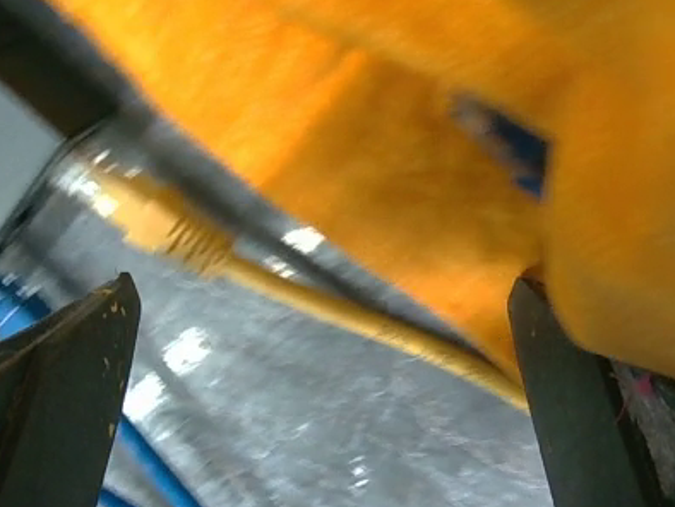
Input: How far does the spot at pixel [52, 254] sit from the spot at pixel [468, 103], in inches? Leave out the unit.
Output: 4.8
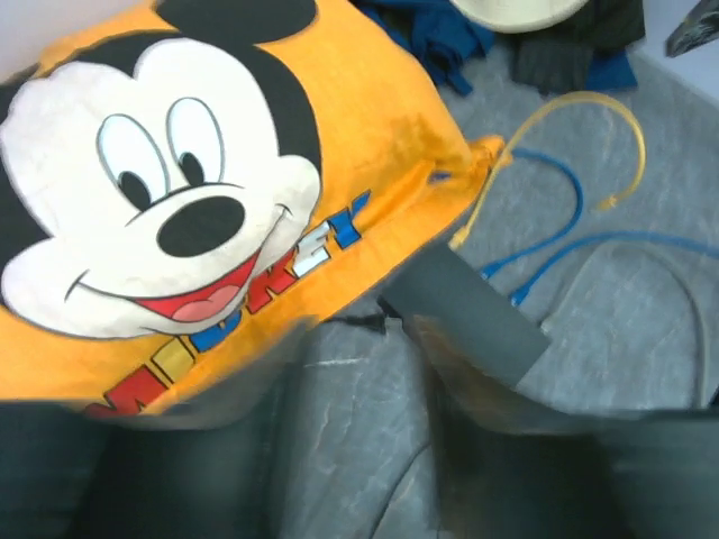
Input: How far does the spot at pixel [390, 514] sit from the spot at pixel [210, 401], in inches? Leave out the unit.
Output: 14.5
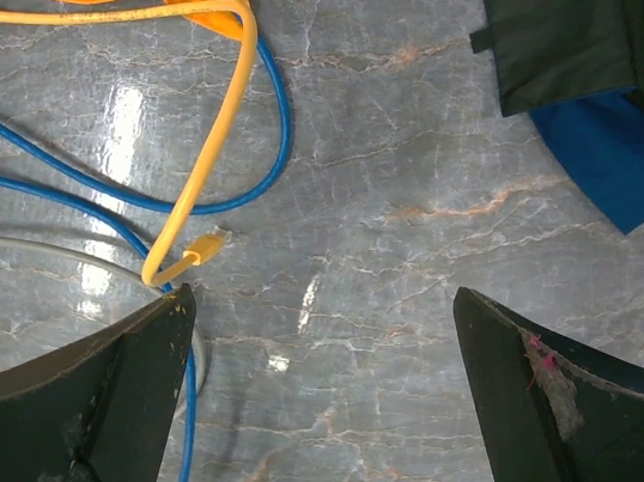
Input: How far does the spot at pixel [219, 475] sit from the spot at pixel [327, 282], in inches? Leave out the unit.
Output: 7.0
